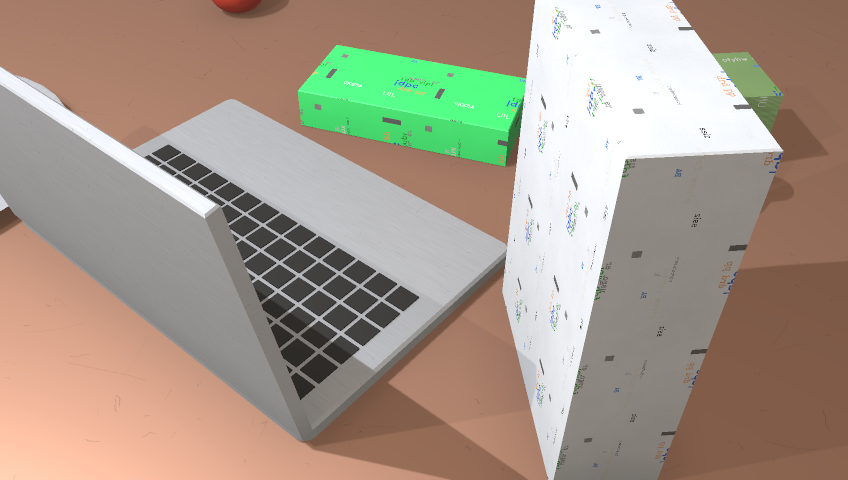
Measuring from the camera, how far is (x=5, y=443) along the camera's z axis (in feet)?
1.48

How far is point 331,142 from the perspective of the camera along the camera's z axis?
673 mm

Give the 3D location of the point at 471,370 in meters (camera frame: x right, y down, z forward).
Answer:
(0.029, 0.081, 0.495)

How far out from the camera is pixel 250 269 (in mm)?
540

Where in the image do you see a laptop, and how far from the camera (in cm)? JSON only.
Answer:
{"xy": [292, 228], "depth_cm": 57.3}

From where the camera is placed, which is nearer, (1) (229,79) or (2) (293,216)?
(2) (293,216)

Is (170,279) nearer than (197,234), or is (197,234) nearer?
(197,234)

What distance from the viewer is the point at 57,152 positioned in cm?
38.9

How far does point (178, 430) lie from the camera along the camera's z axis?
1.509 feet

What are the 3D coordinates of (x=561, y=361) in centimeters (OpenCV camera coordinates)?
(6.8, 6.0, 39.4)

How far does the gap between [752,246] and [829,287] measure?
5.8 cm

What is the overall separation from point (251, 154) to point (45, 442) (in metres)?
0.27

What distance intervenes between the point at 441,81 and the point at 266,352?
14.42 inches

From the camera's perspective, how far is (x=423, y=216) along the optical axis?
585 mm

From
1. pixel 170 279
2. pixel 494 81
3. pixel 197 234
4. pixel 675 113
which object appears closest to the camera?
pixel 675 113

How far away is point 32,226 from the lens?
56.9 cm

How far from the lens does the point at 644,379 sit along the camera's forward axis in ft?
1.23

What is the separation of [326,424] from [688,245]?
238mm
